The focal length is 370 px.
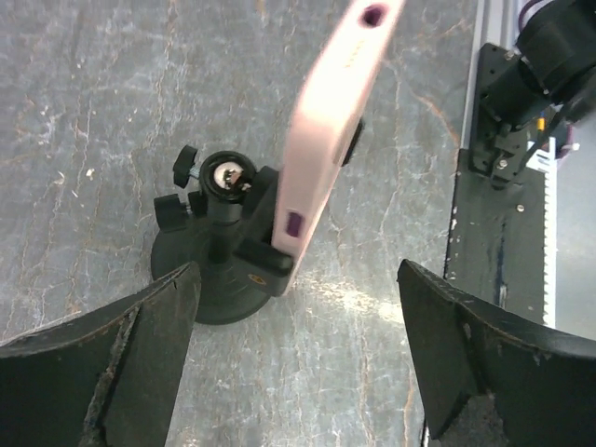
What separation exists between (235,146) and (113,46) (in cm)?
16.6

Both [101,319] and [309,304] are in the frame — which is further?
[309,304]

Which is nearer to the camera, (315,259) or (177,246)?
(177,246)

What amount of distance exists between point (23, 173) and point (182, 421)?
25.0 cm

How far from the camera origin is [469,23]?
1.639ft

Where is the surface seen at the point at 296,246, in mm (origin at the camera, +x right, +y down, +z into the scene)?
(-2, 8, 131)

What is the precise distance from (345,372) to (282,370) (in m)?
0.055

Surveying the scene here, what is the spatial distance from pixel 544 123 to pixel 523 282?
22.7 cm

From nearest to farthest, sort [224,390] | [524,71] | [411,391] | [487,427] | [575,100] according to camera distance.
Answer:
1. [487,427]
2. [224,390]
3. [411,391]
4. [575,100]
5. [524,71]

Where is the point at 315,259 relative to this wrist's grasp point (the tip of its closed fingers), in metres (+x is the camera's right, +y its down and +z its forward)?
(0.013, 0.014, 0.196)

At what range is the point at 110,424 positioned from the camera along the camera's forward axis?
8.1 cm

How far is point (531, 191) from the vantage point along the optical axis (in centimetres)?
42.4

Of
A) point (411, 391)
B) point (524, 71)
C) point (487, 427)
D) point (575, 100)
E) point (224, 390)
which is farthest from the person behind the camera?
point (524, 71)

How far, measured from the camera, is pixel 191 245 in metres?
0.312

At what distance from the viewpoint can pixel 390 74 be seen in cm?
43.9

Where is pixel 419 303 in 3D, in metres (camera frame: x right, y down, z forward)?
(0.039, 0.026, 0.121)

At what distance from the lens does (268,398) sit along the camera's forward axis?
0.299 m

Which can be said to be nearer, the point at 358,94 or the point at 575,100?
the point at 358,94

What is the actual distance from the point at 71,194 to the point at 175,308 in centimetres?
26.0

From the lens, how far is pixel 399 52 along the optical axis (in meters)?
0.454

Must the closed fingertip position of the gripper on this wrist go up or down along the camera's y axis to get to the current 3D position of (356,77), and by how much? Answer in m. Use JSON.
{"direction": "up", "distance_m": 0.051}

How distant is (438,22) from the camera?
19.17 inches

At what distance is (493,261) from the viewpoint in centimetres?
38.4

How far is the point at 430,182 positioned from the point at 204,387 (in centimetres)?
30.4

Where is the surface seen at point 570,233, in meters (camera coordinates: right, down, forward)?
(0.310, 0.010, 0.419)

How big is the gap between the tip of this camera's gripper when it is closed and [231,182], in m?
0.051

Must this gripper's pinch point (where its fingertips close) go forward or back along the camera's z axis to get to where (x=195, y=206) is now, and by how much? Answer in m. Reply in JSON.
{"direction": "forward", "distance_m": 0.028}
